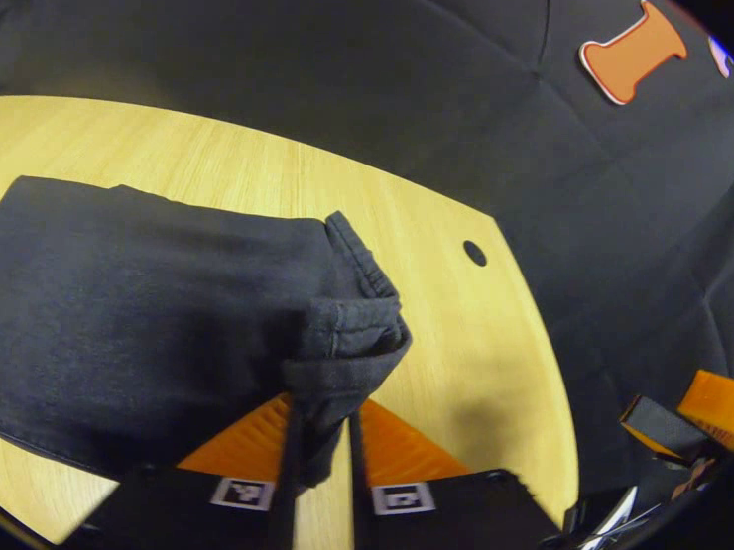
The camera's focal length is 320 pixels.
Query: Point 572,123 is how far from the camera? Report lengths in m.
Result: 0.330 metres
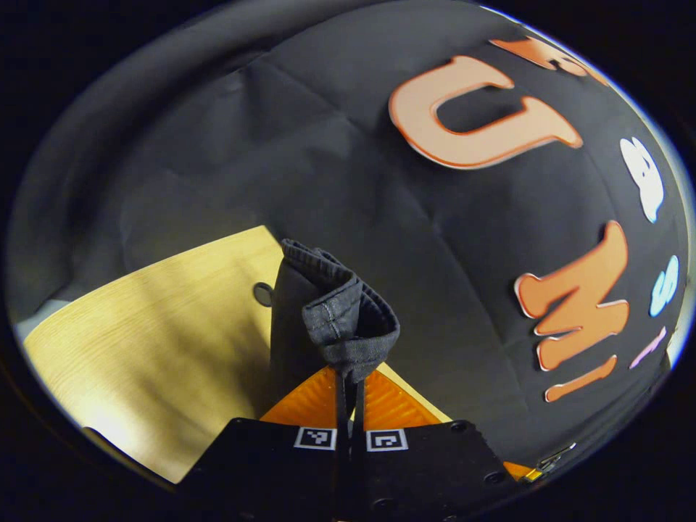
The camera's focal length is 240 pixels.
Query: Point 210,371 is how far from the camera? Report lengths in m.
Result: 0.244 metres
